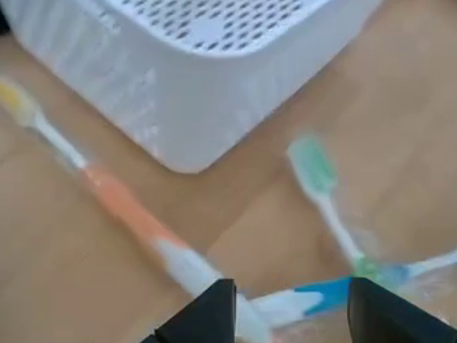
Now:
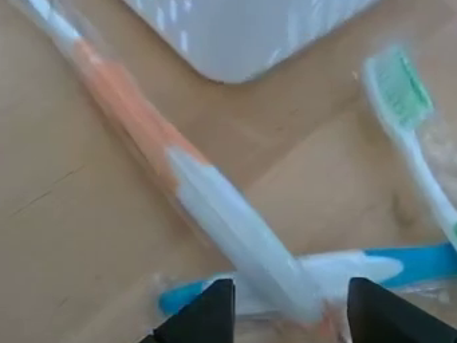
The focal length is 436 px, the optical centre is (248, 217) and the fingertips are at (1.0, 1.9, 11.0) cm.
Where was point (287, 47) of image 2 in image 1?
[230, 142]
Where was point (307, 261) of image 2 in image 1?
[256, 302]
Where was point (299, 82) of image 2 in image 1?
[242, 163]
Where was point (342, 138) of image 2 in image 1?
[276, 203]
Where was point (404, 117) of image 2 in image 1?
[319, 185]
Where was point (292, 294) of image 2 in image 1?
[248, 326]
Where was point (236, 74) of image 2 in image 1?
[195, 167]
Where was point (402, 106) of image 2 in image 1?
[316, 178]
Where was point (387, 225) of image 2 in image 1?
[313, 266]
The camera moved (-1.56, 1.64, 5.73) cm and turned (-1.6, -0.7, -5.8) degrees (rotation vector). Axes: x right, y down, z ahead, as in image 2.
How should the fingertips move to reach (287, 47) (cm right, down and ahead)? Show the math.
In image 1: (230, 142)
Lens distortion: small
With the camera's turn undone = (230, 142) rotated by (1.6, 0.7, 5.8) degrees = (244, 128)
Parallax in y = 128 - 47 = 81 px
Pixels from centre = 128 - 217 = -89 px
Depth = (focal length × move down - pixels from centre × move ahead) / parallax = (436 × 1.64 - (-89) × 5.73) / 81 = (715.04 - (-509.97)) / 81 = 1225.01 / 81 = 15.1 cm
Right of the camera = (x - centre x) × depth / focal length = (287 - 248) × 15.1 / 436 = 1.4 cm
Down from the camera = (y - centre y) × depth / focal length = (47 - 217) × 15.1 / 436 = -5.9 cm
Offset = (right, down, depth) - fingertips = (1.4, -5.9, 15.1) - (1.0, 1.9, 11.0) = (0.4, -7.8, 4.1) cm
If I closed now, would that point be between the fingertips? no
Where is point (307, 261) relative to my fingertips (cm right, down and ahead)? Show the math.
In image 1: (256, 302)
Lens distortion: small
With the camera's turn undone = (256, 302) rotated by (1.6, 0.7, 5.8) degrees = (253, 290)
Parallax in x = 253 - 307 = -54 px
Pixels from centre = 253 - 248 = 5 px
Depth = (focal length × move right - pixels from centre × move ahead) / parallax = (436 × (-1.56) - 5 × 5.73) / (-54) = (-680.16 - 28.65) / (-54) = -708.81 / (-54) = 13.1 cm
Right of the camera = (x - centre x) × depth / focal length = (307 - 248) × 13.1 / 436 = 1.8 cm
Down from the camera = (y - centre y) × depth / focal length = (261 - 217) × 13.1 / 436 = 1.3 cm
Offset = (right, down, depth) - fingertips = (1.8, 1.3, 13.1) - (1.0, 1.9, 11.0) = (0.8, -0.6, 2.1) cm
If I closed now, would that point be between the fingertips? no
